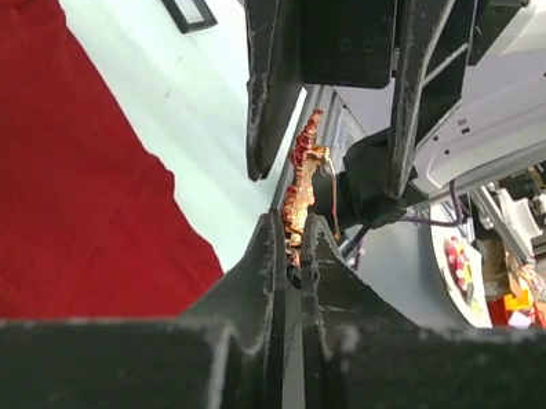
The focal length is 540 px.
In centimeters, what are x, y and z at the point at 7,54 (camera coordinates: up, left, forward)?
(10.8, 18.9, 38.5)

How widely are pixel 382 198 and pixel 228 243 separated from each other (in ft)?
0.544

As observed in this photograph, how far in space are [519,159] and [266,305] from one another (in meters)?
0.535

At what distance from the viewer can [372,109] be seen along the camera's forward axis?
0.875m

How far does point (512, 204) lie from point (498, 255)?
201.5cm

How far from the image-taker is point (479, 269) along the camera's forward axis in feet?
3.529

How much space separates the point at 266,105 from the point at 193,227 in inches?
12.65

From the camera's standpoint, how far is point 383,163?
545 millimetres

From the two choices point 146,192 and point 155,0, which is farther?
point 155,0

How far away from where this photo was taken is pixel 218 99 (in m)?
0.597

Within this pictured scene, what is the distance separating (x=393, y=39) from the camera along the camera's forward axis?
0.636 feet

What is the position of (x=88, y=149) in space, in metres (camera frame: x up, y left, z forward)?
(0.042, 0.139, 0.413)

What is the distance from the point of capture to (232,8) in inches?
28.14

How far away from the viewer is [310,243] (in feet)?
0.388

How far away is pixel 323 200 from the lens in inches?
23.44

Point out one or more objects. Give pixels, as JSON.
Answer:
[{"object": "brooch", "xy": [304, 172]}]

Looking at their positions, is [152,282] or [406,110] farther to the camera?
[152,282]

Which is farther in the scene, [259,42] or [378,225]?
[378,225]
